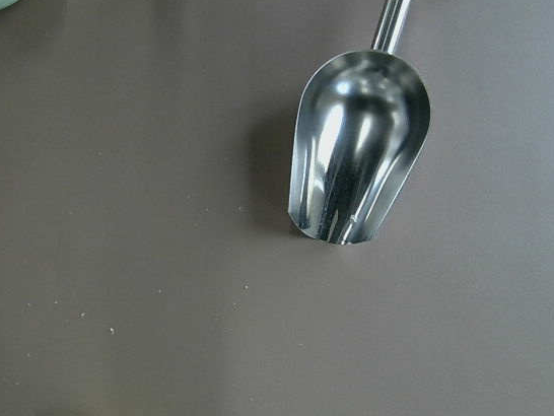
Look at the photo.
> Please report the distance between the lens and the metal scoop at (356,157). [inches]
14 inches
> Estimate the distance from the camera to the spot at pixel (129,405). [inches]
15 inches
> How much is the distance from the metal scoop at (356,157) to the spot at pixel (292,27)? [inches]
5 inches
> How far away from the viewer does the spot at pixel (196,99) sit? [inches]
15 inches
